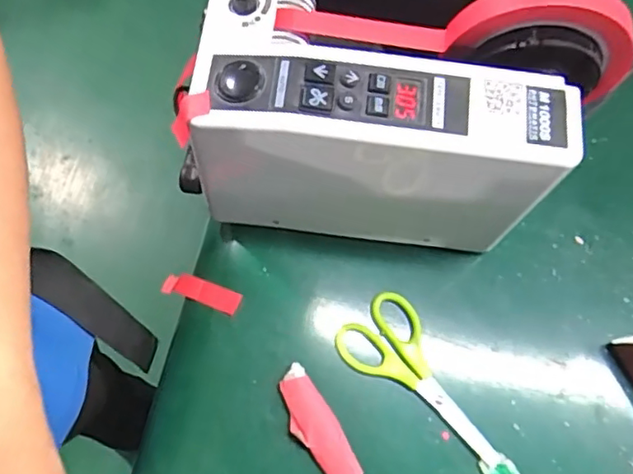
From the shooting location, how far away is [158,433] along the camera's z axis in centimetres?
39.2

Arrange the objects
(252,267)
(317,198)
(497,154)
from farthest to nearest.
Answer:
(252,267) → (317,198) → (497,154)

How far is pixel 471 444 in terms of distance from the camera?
1.272 ft

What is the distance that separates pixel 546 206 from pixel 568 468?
187 millimetres

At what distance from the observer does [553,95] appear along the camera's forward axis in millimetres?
316

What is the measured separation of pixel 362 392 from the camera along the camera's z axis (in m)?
0.398

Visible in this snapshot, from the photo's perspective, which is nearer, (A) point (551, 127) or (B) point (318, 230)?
(A) point (551, 127)

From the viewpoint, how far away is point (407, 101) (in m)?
0.305

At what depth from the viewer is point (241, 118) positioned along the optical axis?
11.72 inches

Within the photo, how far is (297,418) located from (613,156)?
0.323 m

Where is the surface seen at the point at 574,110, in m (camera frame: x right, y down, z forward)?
(0.136, -0.067, 0.310)

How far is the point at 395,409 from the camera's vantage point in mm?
394

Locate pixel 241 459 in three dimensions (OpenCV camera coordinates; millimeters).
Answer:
(-49, 147, 384)

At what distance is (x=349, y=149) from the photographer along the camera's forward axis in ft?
1.007

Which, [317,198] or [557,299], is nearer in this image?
[317,198]

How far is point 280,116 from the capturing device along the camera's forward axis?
0.974ft

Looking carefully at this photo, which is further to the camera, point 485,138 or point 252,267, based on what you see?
point 252,267

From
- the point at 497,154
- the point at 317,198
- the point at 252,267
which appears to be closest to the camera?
the point at 497,154

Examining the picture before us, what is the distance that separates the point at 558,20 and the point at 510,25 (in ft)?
0.078

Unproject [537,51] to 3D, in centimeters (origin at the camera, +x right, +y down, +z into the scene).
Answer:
(12.0, -10.1, 31.7)

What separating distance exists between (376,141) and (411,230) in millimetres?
122

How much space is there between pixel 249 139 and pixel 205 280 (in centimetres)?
15.0
